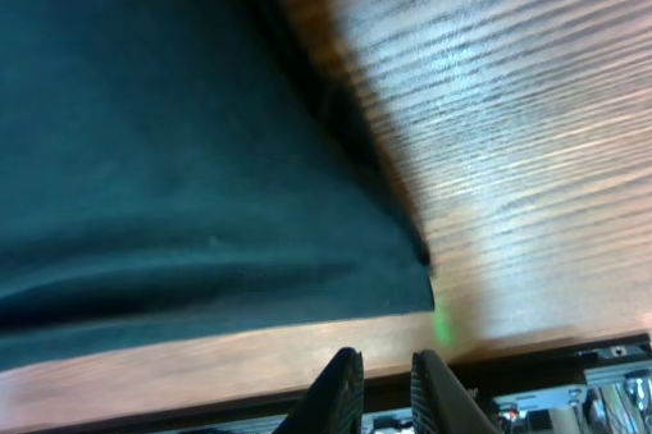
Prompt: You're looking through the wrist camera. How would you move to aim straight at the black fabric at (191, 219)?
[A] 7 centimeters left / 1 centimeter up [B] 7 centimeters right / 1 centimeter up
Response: A

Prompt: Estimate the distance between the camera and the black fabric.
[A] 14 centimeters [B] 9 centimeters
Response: A

